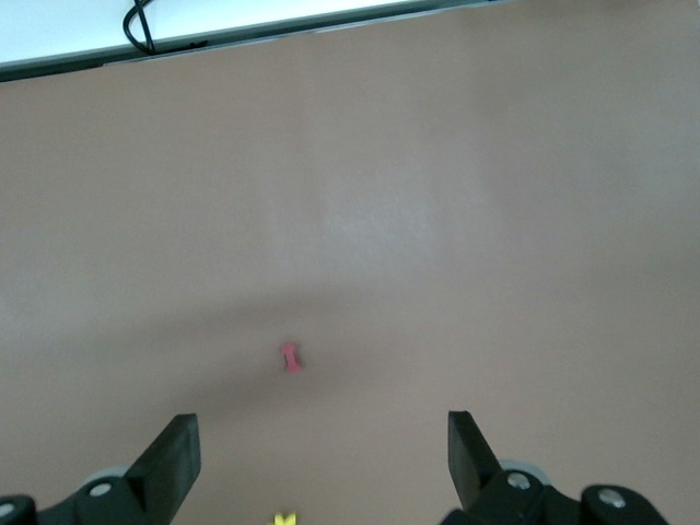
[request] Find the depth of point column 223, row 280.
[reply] Point column 223, row 280 sits about 48.4 cm away.
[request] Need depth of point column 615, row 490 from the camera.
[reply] 9.6 cm.
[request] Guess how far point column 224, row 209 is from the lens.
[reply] About 48.5 cm.
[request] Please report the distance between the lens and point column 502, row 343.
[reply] Roughly 50.6 cm.
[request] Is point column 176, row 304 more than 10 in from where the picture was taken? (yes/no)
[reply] yes
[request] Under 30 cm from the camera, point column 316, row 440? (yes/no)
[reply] no
